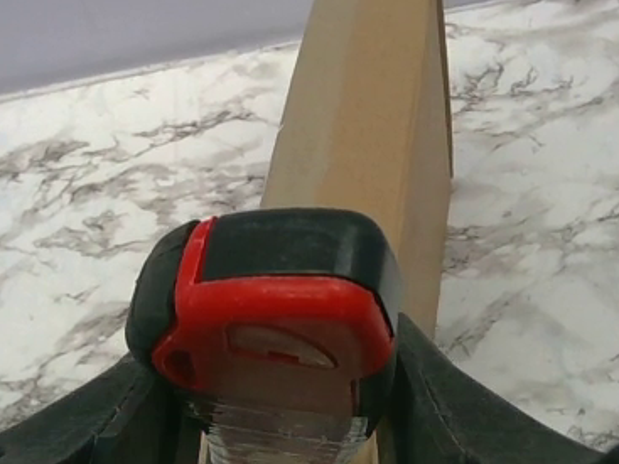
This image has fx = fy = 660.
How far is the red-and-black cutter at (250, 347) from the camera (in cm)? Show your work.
Actual span ≈ 3.9 cm
Opposite edges: (127, 338), (393, 359)
Apparent span = √((393 − 127)² + (359 − 338)²) = 267 px
Distance from the camera = focal length × actual span / apparent span = 660 × 3.9 / 267 = 9.6 cm
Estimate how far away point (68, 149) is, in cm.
56.4
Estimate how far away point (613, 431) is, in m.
0.387
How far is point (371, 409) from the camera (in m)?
0.115
